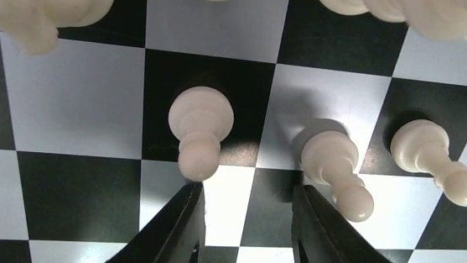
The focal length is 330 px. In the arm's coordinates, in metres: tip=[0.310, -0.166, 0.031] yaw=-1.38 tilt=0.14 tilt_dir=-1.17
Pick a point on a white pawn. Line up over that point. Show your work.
White pawn: pixel (419, 145)
Going straight down, the gripper lands at: (248, 198)
Gap right in the image ≈ 0.046 m
Gap up in the image ≈ 0.020 m
Image right, in the arm's axes = (cos(yaw), sin(yaw)) = (cos(-1.38), sin(-1.38)) = (0.190, -0.982)
Image up, in the arm's axes = (-sin(yaw), cos(yaw)) = (0.982, 0.190)
Move = gap right · image right + gap up · image up = 0.046 · (0.190, -0.982) + 0.020 · (0.982, 0.190) = (0.028, -0.041) m
Goal = tip + move = (0.310, -0.166) + (0.028, -0.041) = (0.338, -0.207) m
Length of the move = √(0.028² + (-0.041)²) = 0.050 m
Lined up before moving (within 0.02 m)? 0.050 ≥ 0.02, so no
